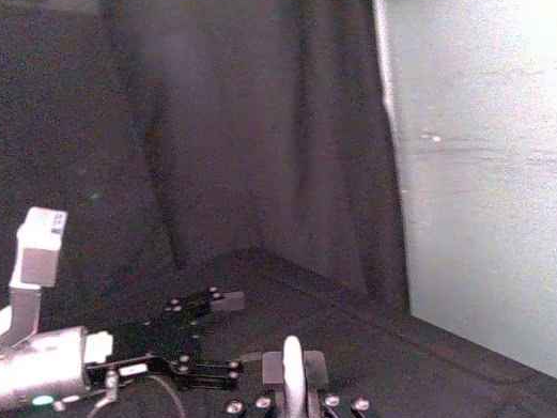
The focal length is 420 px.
For this image, determine the depth of point [291, 360]. In millimetres, please.
148 millimetres or so.
ok so point [389, 59] and point [261, 346], which one is further away from the camera in this shot
Looks like point [389, 59].
Okay, point [302, 416] versus point [105, 67]: which one's closer to the camera?
Point [302, 416].
How far from the camera would you say point [241, 180] is, in millimetres?
The depth is 872 millimetres.
Point [241, 180] is how far from point [288, 304], in millimetres?
Just about 319 millimetres.
